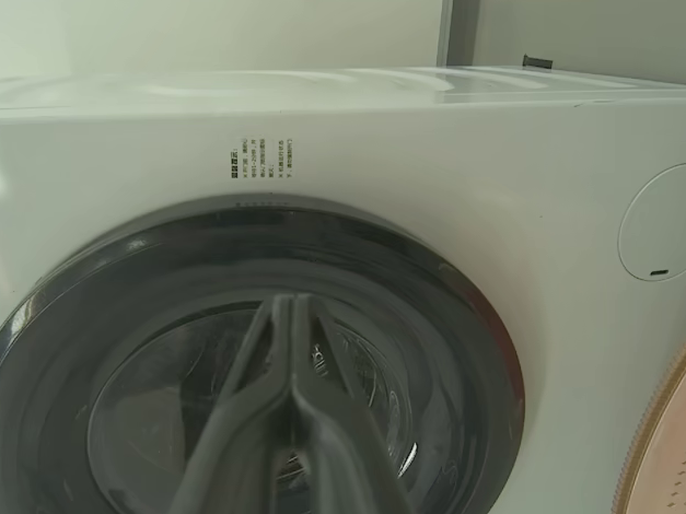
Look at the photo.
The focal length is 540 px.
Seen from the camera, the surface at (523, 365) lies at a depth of 52 cm.
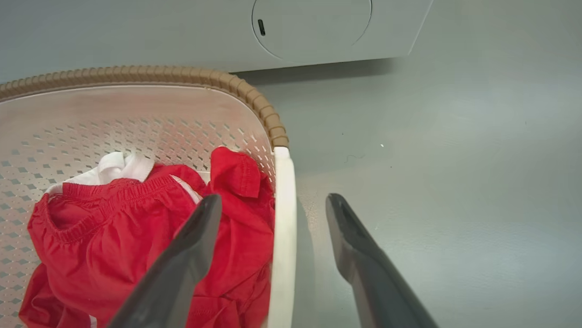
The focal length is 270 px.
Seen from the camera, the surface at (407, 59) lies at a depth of 34 cm.
